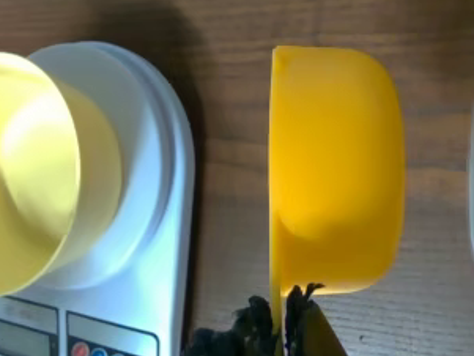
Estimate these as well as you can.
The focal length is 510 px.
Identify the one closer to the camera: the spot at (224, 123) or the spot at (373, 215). the spot at (373, 215)
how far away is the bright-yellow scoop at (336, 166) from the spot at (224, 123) 19.6 cm
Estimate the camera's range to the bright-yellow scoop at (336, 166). 10.0 cm
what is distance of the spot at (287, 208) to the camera 9.8 cm
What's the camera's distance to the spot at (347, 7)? 26.2 cm
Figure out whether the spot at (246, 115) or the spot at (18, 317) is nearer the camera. the spot at (246, 115)
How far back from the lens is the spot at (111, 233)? 27.4 cm
